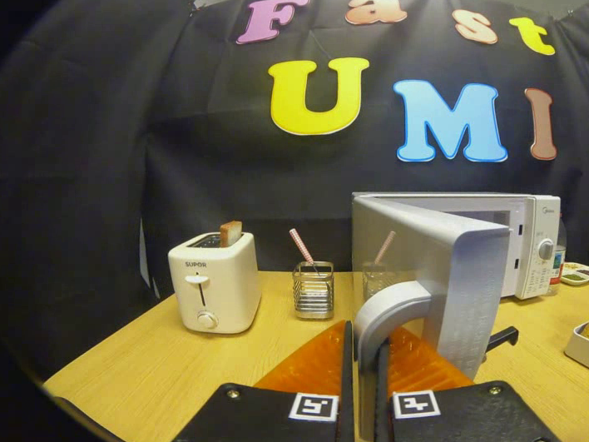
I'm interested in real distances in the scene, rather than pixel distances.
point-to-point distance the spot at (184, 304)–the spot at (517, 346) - 21.1 in.
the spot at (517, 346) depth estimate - 10.3 in.
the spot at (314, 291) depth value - 19.7 in.
